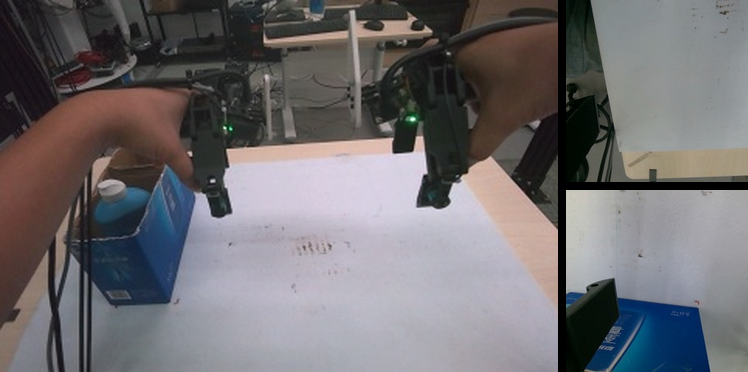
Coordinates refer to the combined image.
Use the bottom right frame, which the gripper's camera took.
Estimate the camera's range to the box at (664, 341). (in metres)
The depth is 0.215 metres.

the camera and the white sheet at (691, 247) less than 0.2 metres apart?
No.

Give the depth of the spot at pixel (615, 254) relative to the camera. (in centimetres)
Looks like 29.9 centimetres.

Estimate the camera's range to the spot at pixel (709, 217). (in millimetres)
256 millimetres or so.

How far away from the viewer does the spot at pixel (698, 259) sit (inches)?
Estimated at 11.1 inches.

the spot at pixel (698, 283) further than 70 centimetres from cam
No.

